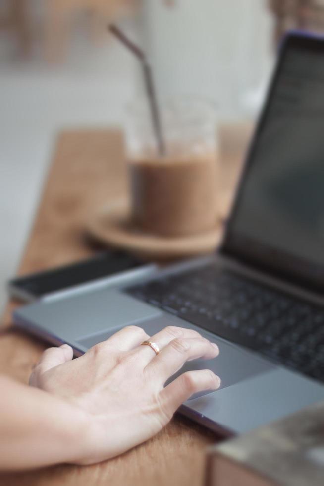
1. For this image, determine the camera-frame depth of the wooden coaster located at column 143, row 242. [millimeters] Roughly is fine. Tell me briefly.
Close to 879 mm.
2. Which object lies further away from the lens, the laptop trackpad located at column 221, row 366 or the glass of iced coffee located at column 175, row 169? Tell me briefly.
Looks like the glass of iced coffee.
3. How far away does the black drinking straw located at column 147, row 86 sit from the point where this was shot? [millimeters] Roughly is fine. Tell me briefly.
About 878 mm from the camera.
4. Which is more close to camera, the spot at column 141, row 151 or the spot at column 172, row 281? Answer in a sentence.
The spot at column 172, row 281 is in front.
